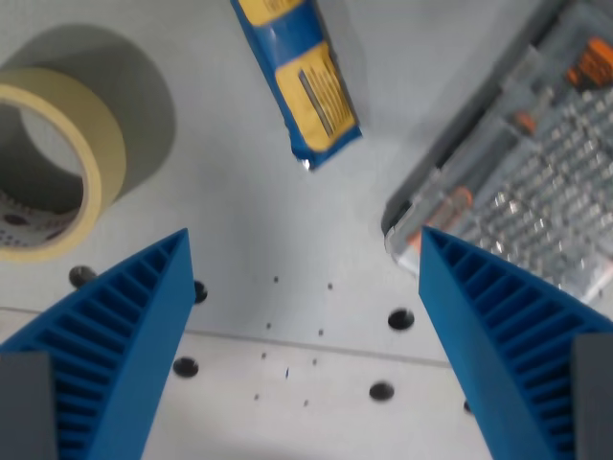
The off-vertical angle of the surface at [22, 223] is 1°.
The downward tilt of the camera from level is 67°.
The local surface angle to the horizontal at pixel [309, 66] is 11°.
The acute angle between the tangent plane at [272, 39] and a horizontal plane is 13°.
